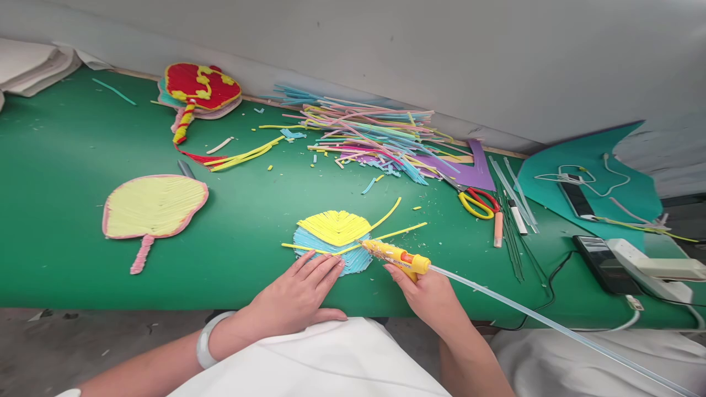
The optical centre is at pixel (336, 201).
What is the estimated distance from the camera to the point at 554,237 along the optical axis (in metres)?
0.46

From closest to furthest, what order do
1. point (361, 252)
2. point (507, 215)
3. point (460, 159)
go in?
point (361, 252) → point (507, 215) → point (460, 159)

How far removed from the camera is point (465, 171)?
1.622 feet

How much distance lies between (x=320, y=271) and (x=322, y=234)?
8.3cm

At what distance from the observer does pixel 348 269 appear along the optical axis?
0.30 meters

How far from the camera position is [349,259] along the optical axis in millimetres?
305

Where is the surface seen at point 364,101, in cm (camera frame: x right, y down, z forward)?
(7.4, -34.7, 45.4)

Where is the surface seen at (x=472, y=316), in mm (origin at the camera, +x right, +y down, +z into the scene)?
(257, 290, 326)

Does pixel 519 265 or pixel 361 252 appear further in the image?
pixel 519 265

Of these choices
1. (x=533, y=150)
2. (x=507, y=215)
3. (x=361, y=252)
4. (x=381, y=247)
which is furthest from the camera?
(x=533, y=150)

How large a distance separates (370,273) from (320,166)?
0.30 meters

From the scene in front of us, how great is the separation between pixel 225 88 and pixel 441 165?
597mm

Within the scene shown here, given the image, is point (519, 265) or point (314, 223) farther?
point (519, 265)

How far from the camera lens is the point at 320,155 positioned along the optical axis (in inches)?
16.17

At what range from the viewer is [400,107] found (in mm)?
476

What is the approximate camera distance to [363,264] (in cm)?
30.4

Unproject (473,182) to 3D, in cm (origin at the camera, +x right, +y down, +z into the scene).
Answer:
(37.8, -6.6, 47.9)

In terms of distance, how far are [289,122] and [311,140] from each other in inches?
3.40

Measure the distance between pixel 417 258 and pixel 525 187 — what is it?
56.6 cm

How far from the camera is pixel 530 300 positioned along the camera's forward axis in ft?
1.13

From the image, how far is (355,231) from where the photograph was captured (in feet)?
1.07

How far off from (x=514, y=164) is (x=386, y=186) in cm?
50.0

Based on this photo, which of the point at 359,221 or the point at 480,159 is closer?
the point at 359,221
